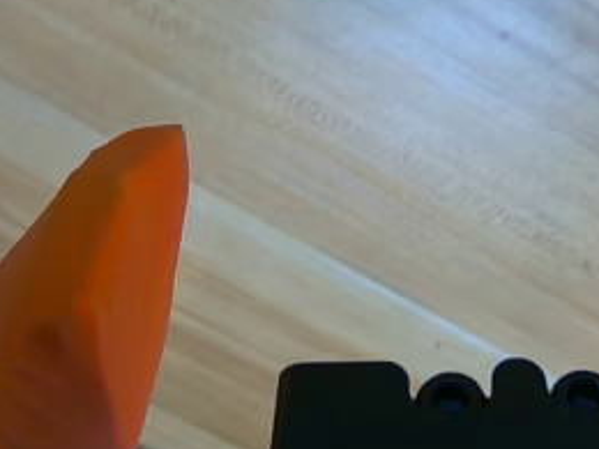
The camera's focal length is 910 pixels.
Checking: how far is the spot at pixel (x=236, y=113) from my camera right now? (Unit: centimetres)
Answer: 27.7 cm
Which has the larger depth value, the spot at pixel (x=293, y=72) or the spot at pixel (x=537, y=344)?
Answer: The spot at pixel (x=537, y=344)
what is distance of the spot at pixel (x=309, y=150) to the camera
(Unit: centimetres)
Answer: 28.1 cm
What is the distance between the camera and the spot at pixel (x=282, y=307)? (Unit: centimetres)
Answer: 31.5 cm
